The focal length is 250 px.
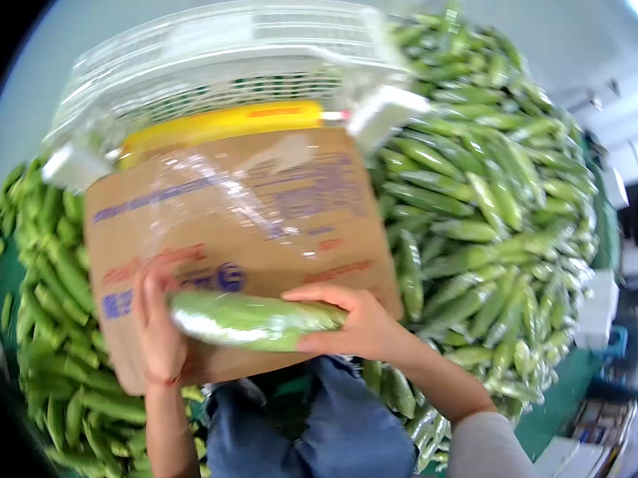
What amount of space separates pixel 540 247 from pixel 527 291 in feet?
0.48

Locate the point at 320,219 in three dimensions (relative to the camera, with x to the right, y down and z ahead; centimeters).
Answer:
(0.3, -2.9, 35.8)

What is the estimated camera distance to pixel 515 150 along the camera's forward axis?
1.734ft

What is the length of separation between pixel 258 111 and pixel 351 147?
190 millimetres

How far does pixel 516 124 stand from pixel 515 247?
39.4 cm

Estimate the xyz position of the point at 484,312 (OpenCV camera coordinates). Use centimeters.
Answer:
(45.0, 20.7, 54.9)

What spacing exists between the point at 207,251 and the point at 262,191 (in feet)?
0.37

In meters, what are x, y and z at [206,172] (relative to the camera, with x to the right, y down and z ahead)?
(-0.165, -0.095, 0.323)

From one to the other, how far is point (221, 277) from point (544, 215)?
82.9 cm

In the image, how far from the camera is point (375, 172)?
2.168ft

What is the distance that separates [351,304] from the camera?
0.766 ft

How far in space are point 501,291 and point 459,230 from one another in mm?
220

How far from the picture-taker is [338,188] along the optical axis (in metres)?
0.37

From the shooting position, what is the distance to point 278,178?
1.144 feet

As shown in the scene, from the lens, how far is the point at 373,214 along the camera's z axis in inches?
15.08

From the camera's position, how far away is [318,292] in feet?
0.78

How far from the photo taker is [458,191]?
597mm

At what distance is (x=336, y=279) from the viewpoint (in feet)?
1.14
